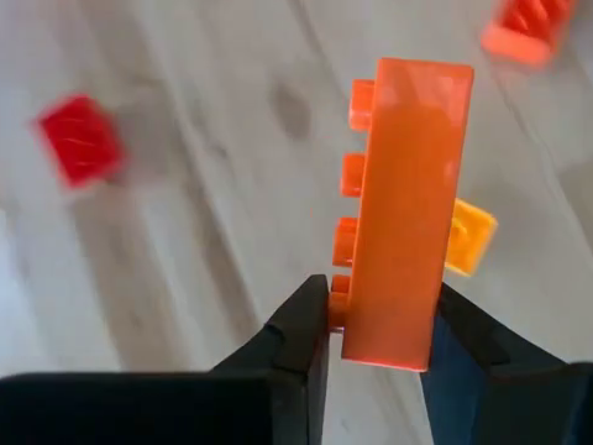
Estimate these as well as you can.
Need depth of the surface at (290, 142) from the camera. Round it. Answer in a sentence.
It's 24 centimeters away.
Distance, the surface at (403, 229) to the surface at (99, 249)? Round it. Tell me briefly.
About 23 centimeters, straight-line.
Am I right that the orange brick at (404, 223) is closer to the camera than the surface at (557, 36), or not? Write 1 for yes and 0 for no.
1
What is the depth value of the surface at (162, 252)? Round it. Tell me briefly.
About 25 centimeters from the camera.
